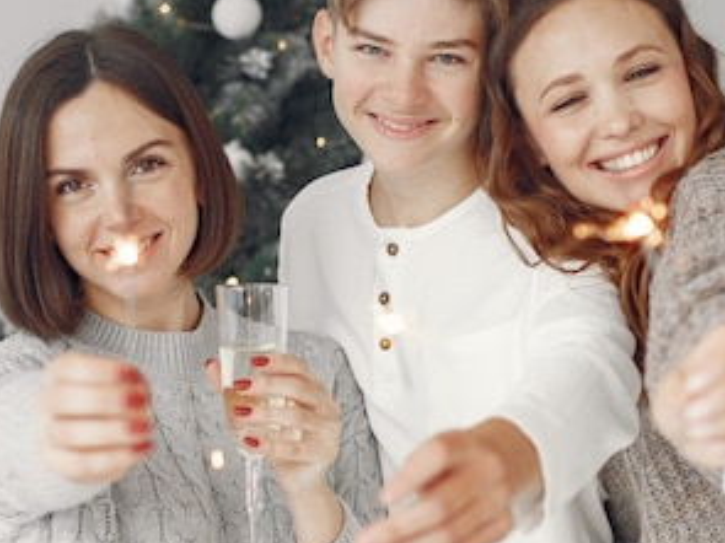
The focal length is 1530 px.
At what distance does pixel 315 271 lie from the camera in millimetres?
1899

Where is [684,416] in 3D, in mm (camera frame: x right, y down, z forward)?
(228, 102, 1074)

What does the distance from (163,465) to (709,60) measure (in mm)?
736

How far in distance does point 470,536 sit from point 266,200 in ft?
4.74

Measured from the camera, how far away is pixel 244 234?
2496 mm

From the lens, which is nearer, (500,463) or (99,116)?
(500,463)

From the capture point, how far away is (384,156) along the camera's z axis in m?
1.75

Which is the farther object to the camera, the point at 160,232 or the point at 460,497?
the point at 160,232

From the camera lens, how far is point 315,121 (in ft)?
8.39

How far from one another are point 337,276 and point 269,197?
2.18 feet

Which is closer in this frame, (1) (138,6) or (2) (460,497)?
(2) (460,497)

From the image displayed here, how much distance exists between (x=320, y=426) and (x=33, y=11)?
221 centimetres

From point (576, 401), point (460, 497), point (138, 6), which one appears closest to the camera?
point (460, 497)

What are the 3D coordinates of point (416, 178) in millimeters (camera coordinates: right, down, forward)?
(63, -108, 1785)

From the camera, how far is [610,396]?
143 cm

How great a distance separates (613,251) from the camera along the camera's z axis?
1.64m

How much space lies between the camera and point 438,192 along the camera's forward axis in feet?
5.89

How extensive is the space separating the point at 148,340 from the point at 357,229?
336 millimetres

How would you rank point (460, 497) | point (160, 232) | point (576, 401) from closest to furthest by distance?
point (460, 497) → point (576, 401) → point (160, 232)

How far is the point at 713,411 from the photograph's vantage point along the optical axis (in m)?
1.07

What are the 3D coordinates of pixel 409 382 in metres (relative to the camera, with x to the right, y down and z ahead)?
(0.05, 0.13, 1.73)

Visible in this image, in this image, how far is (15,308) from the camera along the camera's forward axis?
160 cm

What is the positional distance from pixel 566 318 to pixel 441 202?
0.28 metres
